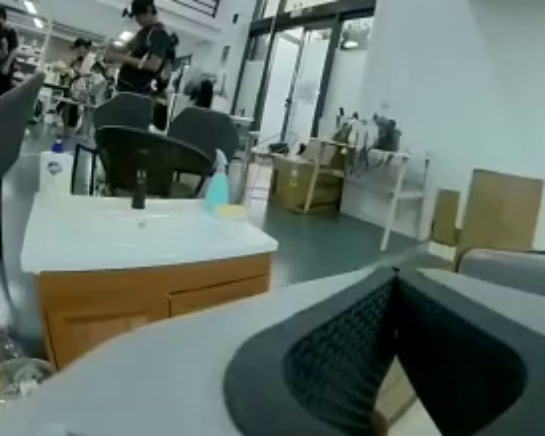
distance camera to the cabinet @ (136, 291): 74 centimetres
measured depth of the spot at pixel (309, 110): 420 centimetres
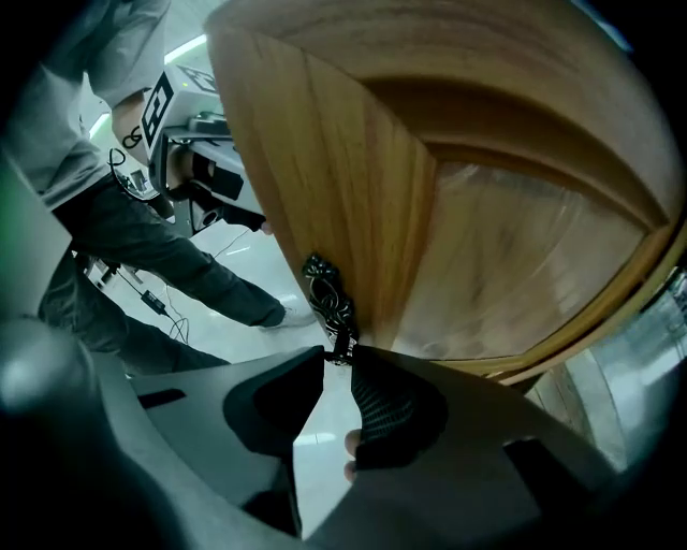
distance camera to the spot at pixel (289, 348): 60 centimetres
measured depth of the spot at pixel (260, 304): 52 centimetres
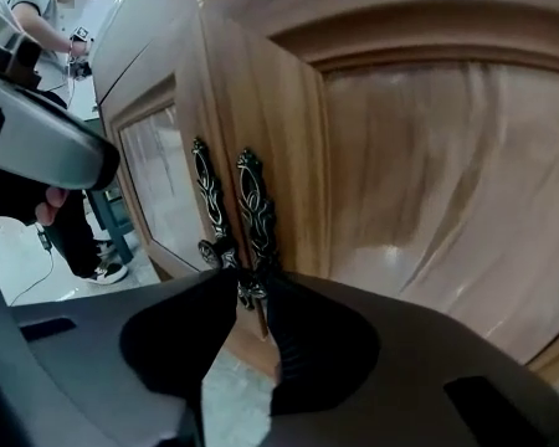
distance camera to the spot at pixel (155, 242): 28 centimetres
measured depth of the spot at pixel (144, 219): 27 centimetres
